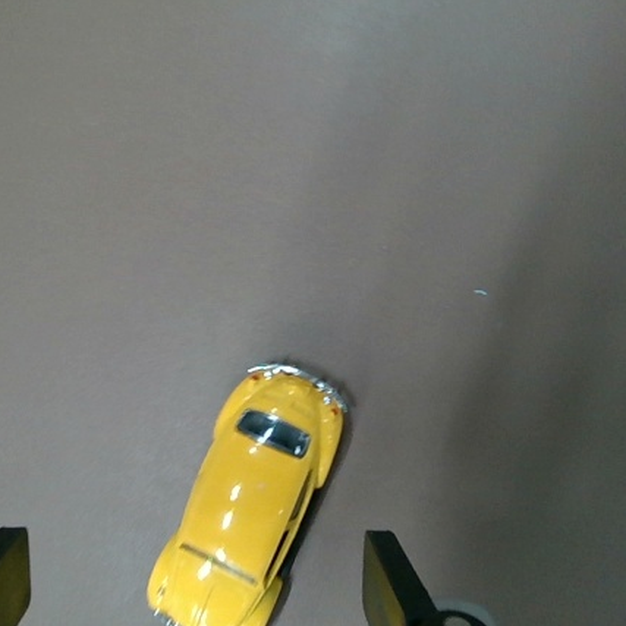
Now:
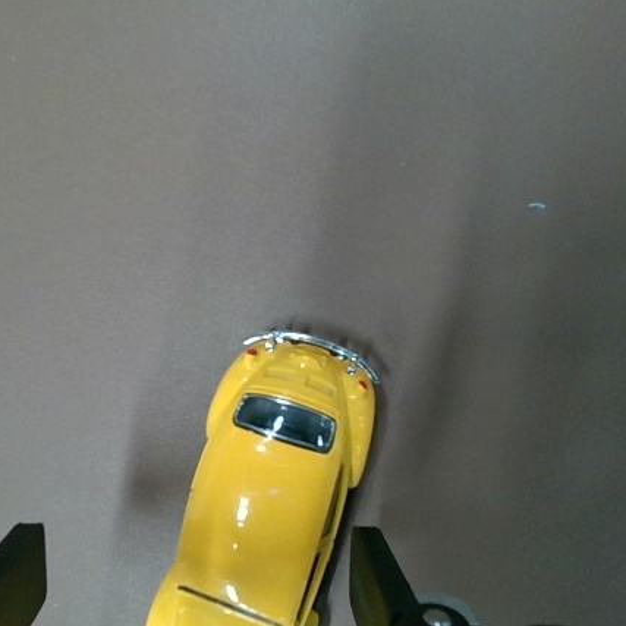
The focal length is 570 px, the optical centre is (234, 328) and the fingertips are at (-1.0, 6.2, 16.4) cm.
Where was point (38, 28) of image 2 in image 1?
[115, 103]
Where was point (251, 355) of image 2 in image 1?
[253, 380]
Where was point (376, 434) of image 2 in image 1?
[340, 450]
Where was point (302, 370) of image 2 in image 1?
[290, 396]
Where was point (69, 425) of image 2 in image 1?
[106, 417]
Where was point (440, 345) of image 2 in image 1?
[396, 388]
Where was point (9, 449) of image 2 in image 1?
[56, 430]
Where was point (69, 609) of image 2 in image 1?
[88, 560]
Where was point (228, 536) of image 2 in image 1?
[221, 512]
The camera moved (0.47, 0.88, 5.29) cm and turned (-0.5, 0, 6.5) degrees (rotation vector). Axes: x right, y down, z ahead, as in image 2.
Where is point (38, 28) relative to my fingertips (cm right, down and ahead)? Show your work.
Same point in image 1: (115, 103)
Lens distortion: small
With the camera's turn undone = (115, 103) rotated by (0.5, 0, -6.5) degrees = (90, 112)
Parallax in y = 112 - 28 = 84 px
Pixels from centre = 112 - 328 = -216 px
Depth = (focal length · move down - pixels from centre · move ahead) / parallax = (570 · 0.88 - (-216) · 5.29) / 84 = (501.6 - (-1142.64)) / 84 = 1644.24 / 84 = 19.6 cm
Right of the camera ≈ -6.8 cm
Down from the camera ≈ -10.5 cm
From the fingertips = (right, down, depth) - fingertips = (-6.8, -10.5, 19.6) - (-1.0, 6.2, 16.4) = (-5.8, -16.7, 3.2) cm
Would the fingertips close on that exact spot? no
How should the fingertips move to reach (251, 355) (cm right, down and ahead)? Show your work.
Same point in image 1: (253, 380)
Lens distortion: small
With the camera's turn undone = (253, 380) rotated by (0.5, 0, -6.5) degrees = (258, 373)
Parallax in y = 373 - 355 = 18 px
Pixels from centre = 373 - 328 = 45 px
Depth = (focal length · move down - pixels from centre · move ahead) / parallax = (570 · 0.88 - 45 · 5.29) / 18 = (501.6 - 238.05) / 18 = 263.55 / 18 = 14.6 cm
Right of the camera = (x - centre x) · depth / focal length = (251 - 234) · 14.6 / 570 = 0.4 cm
Down from the camera = (y - centre y) · depth / focal length = (355 - 328) · 14.6 / 570 = 0.7 cm
From the fingertips = (right, down, depth) - fingertips = (0.4, 0.7, 14.6) - (-1.0, 6.2, 16.4) = (1.4, -5.5, -1.8) cm
Would the fingertips close on that exact spot? no
